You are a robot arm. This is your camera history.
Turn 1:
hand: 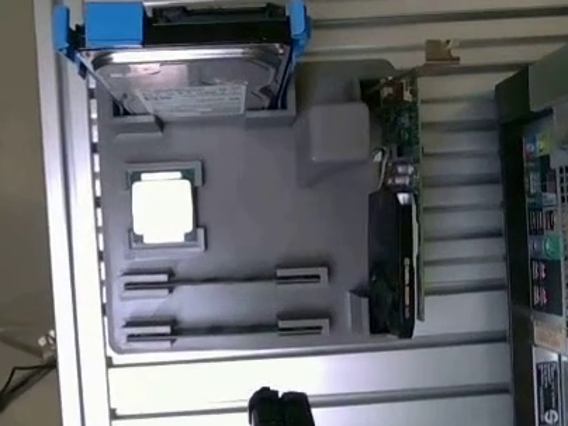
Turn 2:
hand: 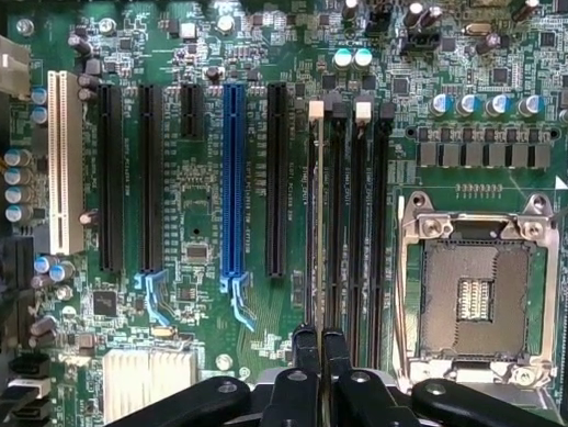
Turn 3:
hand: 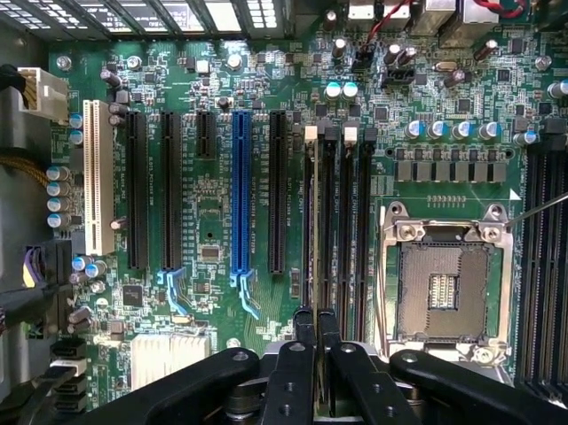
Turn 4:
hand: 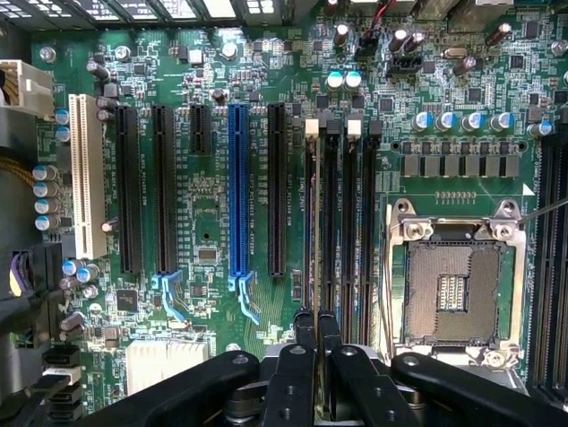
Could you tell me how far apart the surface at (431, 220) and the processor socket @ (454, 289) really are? 0.041 metres.
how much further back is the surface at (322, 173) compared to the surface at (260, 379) 0.092 metres.
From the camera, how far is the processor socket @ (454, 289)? 0.190 metres.
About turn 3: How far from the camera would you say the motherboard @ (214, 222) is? 0.203 metres.
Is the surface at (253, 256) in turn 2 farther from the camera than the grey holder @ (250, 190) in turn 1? No.
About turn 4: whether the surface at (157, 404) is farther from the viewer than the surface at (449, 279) No.
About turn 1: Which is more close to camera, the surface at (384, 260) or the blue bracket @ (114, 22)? The blue bracket @ (114, 22).
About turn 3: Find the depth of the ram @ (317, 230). 0.197 metres.
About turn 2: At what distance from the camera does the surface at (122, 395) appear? 0.210 metres.
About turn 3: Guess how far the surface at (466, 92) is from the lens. 0.192 metres.
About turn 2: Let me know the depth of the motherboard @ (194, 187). 0.210 metres.
